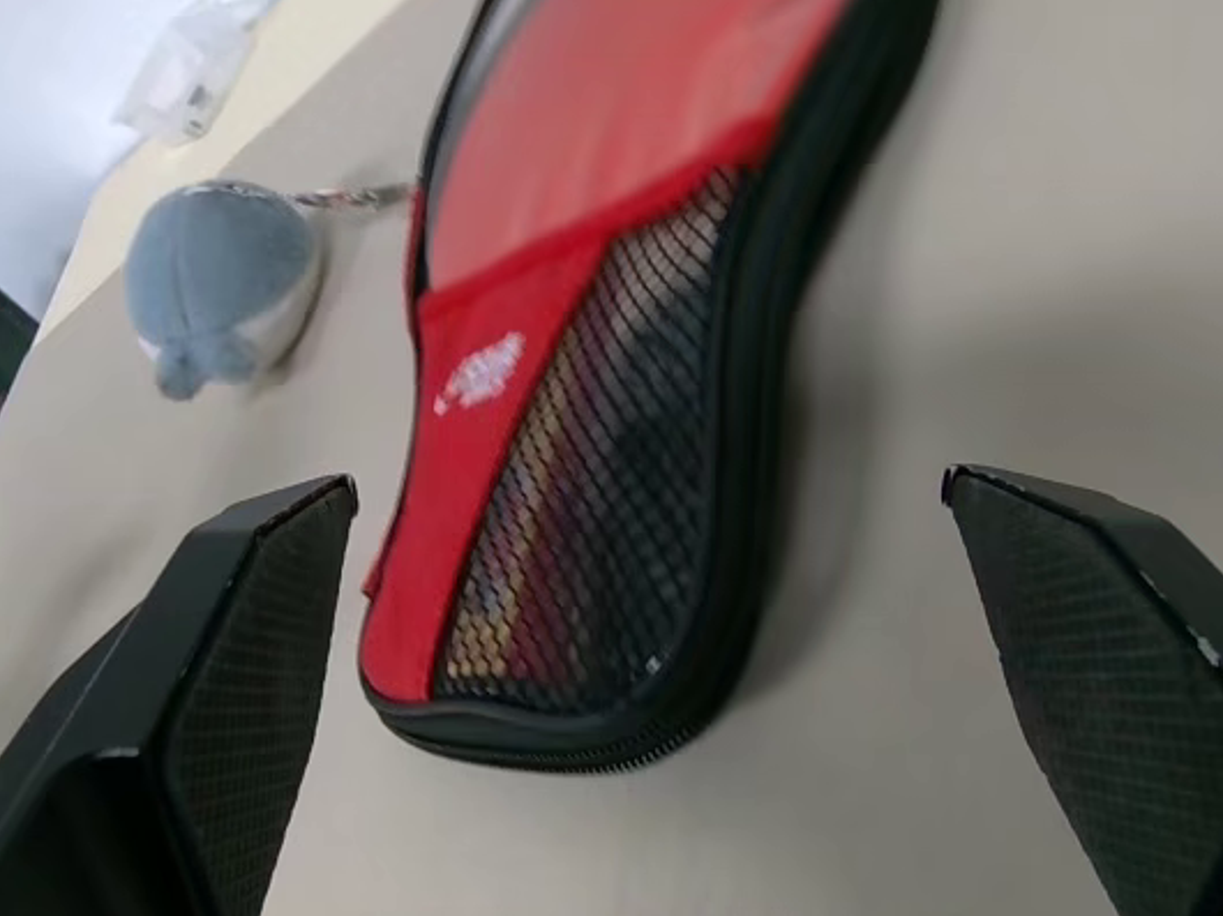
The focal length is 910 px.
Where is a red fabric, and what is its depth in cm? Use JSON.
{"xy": [488, 331], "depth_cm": 23.2}
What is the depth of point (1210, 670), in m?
0.06
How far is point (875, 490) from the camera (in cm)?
16.0
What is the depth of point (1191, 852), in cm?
6.6
